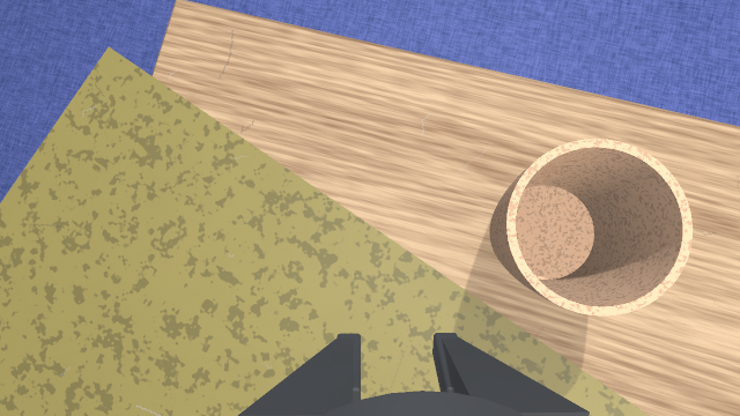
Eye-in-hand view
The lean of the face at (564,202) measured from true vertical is 90 deg.
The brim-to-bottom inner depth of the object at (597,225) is 5.1 centimetres.
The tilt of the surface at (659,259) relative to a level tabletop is 88 deg.
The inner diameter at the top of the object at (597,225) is 4.3 centimetres.
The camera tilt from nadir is 8 deg.
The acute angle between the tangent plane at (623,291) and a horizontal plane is 88 deg.
